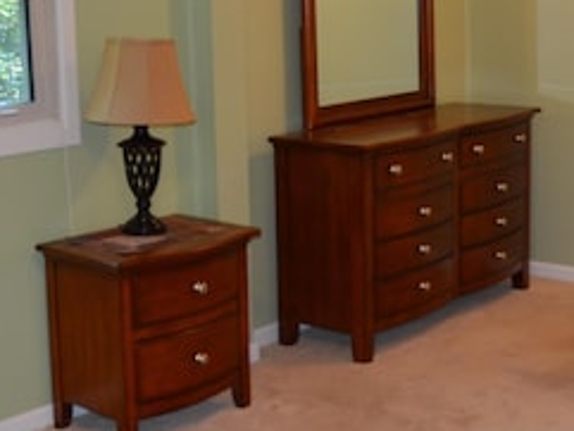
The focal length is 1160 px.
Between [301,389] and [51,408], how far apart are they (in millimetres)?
899

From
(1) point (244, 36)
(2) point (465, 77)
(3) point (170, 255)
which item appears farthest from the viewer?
(2) point (465, 77)

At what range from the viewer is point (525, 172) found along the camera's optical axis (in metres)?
5.45

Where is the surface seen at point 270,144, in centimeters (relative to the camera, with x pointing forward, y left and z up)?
(473, 7, 29)

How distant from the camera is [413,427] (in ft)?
12.8

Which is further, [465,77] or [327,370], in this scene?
[465,77]

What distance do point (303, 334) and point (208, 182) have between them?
893 mm

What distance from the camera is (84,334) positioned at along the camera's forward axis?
3812 millimetres

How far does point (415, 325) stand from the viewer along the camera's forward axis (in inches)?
197

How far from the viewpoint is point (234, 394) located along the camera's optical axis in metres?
4.10

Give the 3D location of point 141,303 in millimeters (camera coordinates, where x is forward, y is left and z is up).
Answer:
(3668, 457, -276)

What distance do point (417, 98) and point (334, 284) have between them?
1.22 m

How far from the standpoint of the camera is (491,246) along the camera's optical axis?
524cm

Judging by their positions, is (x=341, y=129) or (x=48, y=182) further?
(x=341, y=129)

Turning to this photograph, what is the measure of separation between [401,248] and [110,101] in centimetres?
145

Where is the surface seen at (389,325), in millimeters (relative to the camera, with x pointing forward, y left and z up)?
(4630, -405, -432)

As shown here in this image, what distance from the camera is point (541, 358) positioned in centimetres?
456

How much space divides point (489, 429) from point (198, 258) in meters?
1.11

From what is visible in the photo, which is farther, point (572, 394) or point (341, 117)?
point (341, 117)

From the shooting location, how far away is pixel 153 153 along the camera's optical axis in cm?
390

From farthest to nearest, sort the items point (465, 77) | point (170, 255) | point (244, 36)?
point (465, 77), point (244, 36), point (170, 255)

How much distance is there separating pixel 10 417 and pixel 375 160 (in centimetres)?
163

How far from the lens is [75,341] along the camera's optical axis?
3.86 metres
